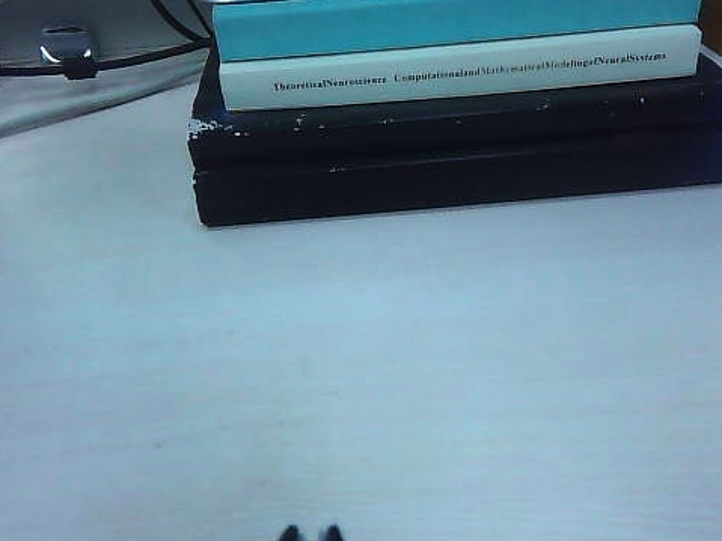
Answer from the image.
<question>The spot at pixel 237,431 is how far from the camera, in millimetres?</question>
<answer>257</answer>
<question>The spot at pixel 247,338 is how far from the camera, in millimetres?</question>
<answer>297</answer>
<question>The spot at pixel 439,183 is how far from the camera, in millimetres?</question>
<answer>359</answer>
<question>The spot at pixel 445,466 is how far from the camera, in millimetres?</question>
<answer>238</answer>
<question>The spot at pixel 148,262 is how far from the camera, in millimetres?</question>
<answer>345</answer>
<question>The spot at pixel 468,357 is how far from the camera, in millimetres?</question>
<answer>279</answer>
